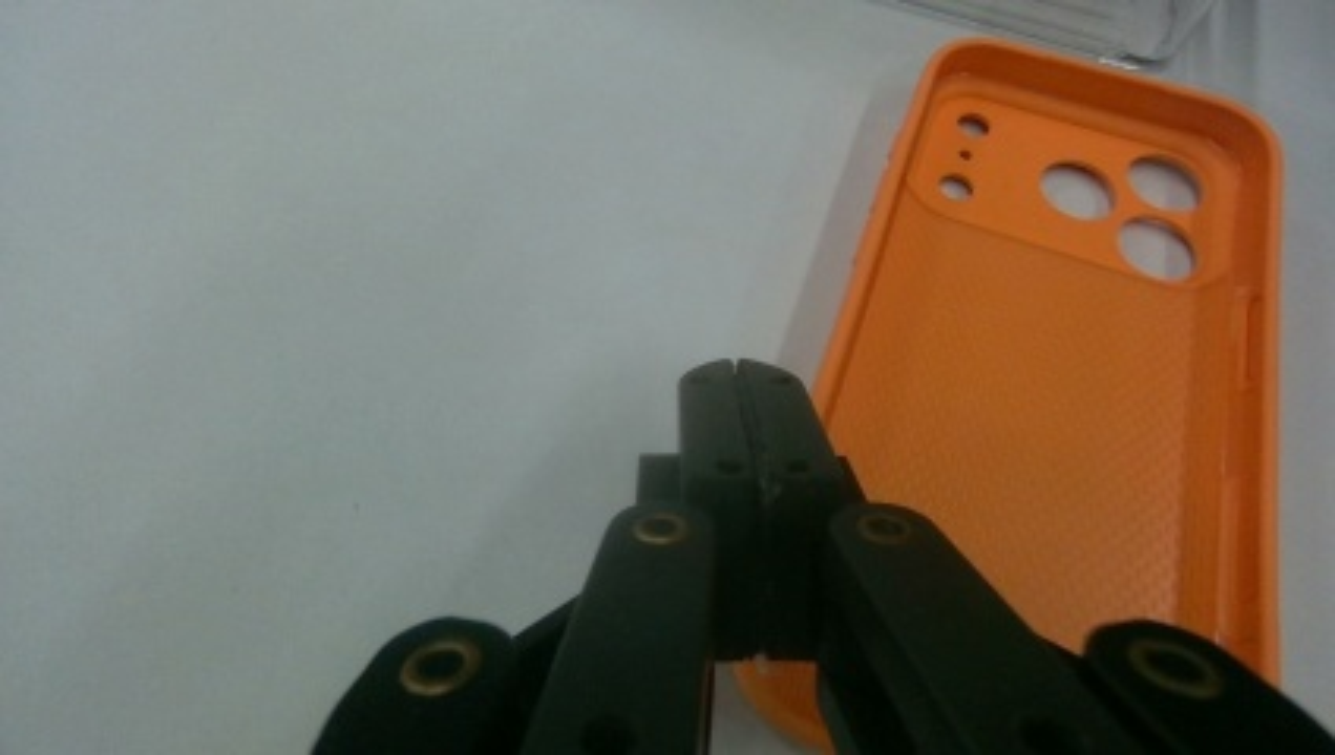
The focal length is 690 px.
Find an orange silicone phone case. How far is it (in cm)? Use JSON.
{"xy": [1043, 385], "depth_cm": 13.0}
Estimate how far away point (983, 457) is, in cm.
12.4
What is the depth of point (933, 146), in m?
0.157
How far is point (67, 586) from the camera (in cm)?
10.8
